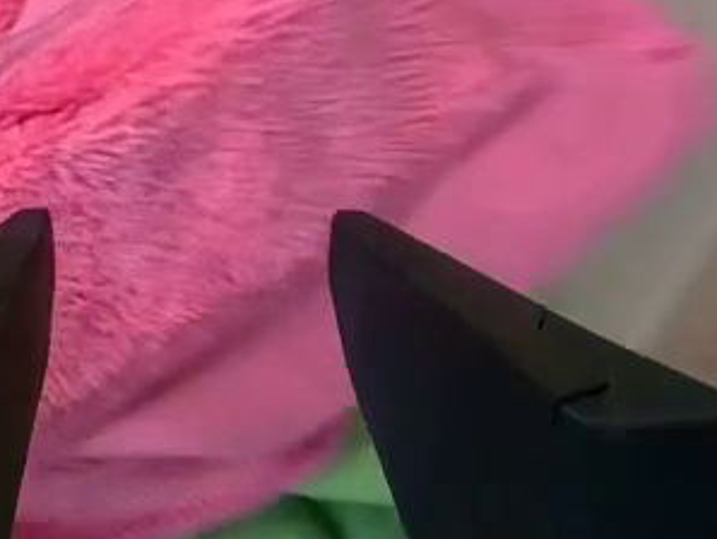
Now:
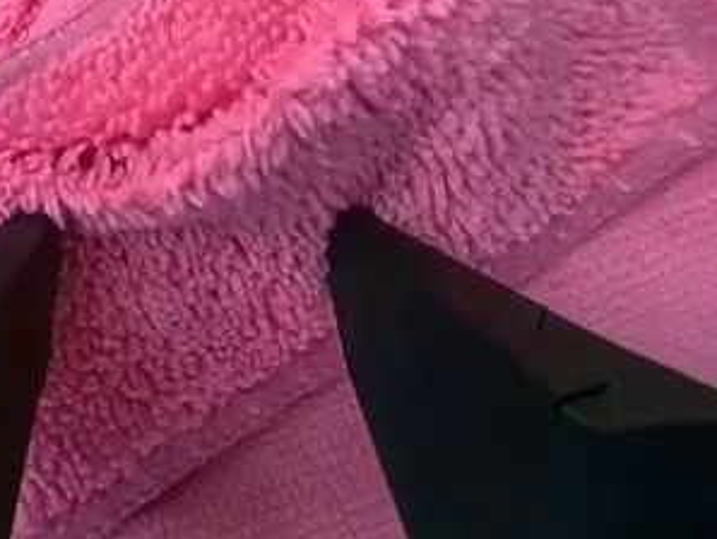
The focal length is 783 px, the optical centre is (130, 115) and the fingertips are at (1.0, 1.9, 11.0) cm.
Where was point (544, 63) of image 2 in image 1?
[384, 53]
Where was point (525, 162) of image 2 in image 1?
[376, 121]
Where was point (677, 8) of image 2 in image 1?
[471, 20]
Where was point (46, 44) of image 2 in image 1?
[39, 31]
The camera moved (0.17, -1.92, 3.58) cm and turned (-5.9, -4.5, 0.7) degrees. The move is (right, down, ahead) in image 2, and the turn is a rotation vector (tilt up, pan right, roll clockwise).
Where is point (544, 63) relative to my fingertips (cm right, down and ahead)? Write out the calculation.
Same point in image 1: (384, 53)
Lens distortion: small
With the camera's turn undone = (384, 53) rotated by (5.9, 4.5, -0.7) degrees = (457, -36)
Parallax in y = -36 - 63 = -99 px
Pixels from centre = -36 - 115 = -151 px
Depth = (focal length * move down - pixels from centre * move ahead) / parallax = (783 * (-1.92) - (-151) * 3.58) / (-99) = (-1503.36 - (-540.58)) / (-99) = -962.78 / (-99) = 9.7 cm
Right of the camera = (x - centre x) * depth / focal length = (544 - 130) * 9.7 / 783 = 5.1 cm
Down from the camera = (y - centre y) * depth / focal length = (63 - 115) * 9.7 / 783 = -0.6 cm
Offset = (right, down, depth) - fingertips = (5.1, -0.6, 9.7) - (1.0, 1.9, 11.0) = (4.1, -2.5, -1.3) cm
Between the fingers? no
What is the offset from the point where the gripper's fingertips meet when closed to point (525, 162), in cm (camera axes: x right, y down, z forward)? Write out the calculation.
Same point in image 1: (376, 121)
Lens distortion: small
With the camera's turn undone = (376, 121) rotated by (5.9, 4.5, -0.7) degrees = (446, 36)
Parallax in y = 36 - 162 = -126 px
Pixels from centre = 36 - 115 = -79 px
Depth = (focal length * move down - pixels from centre * move ahead) / parallax = (783 * (-1.92) - (-79) * 3.58) / (-126) = (-1503.36 - (-282.82)) / (-126) = -1220.54 / (-126) = 9.7 cm
Right of the camera = (x - centre x) * depth / focal length = (525 - 130) * 9.7 / 783 = 4.9 cm
Down from the camera = (y - centre y) * depth / focal length = (162 - 115) * 9.7 / 783 = 0.6 cm
Offset = (right, down, depth) - fingertips = (4.9, 0.6, 9.7) - (1.0, 1.9, 11.0) = (3.9, -1.3, -1.3) cm
Between the fingers? maybe
